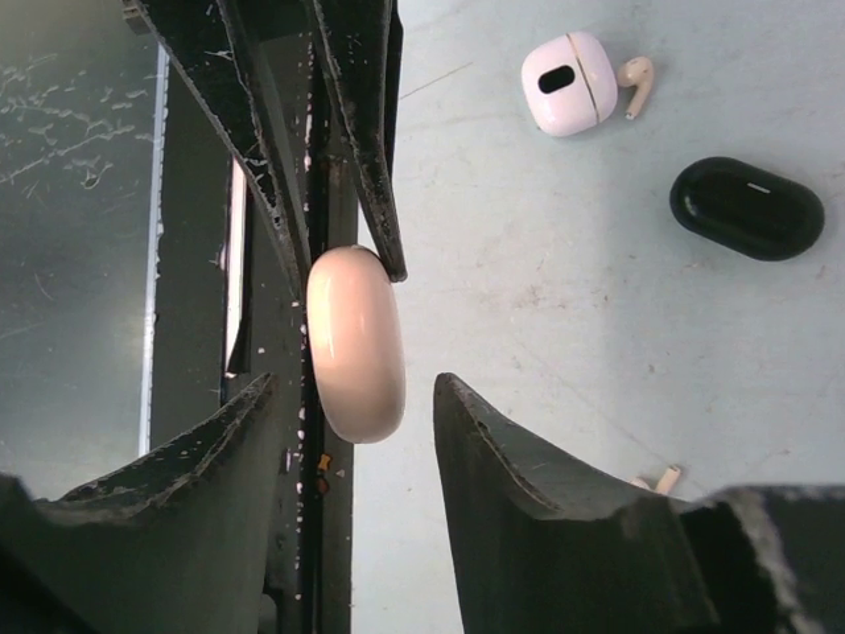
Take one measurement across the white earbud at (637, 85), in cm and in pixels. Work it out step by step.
Physical size ≈ 2.4 cm
Endpoints: (631, 60), (643, 105)
Size in pixels = sqrt((643 - 631)^2 + (105 - 60)^2) = 47 px
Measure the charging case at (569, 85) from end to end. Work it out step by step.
Physical size ≈ 5.2 cm
Endpoints: (552, 41), (587, 129)
Size in pixels = sqrt((587 - 552)^2 + (129 - 41)^2) = 95 px
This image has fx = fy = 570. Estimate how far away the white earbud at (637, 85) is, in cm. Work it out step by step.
Depth = focal length * physical size / size in pixels = 570 * 2.4 / 47 = 29.1 cm
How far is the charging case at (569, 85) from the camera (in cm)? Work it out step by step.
Depth = focal length * physical size / size in pixels = 570 * 5.2 / 95 = 31.2 cm
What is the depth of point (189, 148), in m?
0.410
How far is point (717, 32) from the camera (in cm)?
29.9
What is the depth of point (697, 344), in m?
0.291
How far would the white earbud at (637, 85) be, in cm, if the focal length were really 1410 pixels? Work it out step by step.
Depth = focal length * physical size / size in pixels = 1410 * 2.4 / 47 = 72.0 cm
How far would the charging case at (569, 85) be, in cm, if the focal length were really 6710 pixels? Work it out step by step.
Depth = focal length * physical size / size in pixels = 6710 * 5.2 / 95 = 367.3 cm
